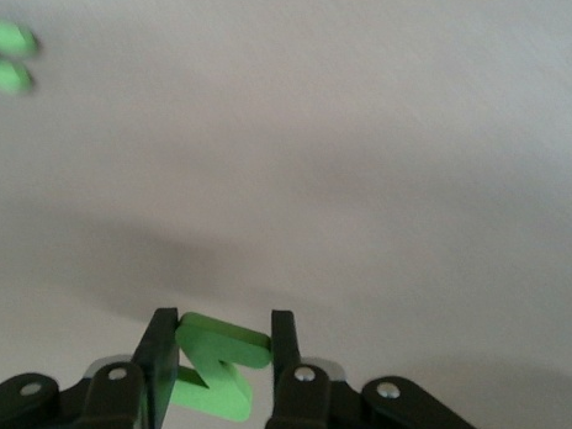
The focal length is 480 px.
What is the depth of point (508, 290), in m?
0.202
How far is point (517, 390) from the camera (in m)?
0.213
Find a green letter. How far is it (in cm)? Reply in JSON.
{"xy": [216, 369], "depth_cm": 15.1}
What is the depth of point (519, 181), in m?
0.190
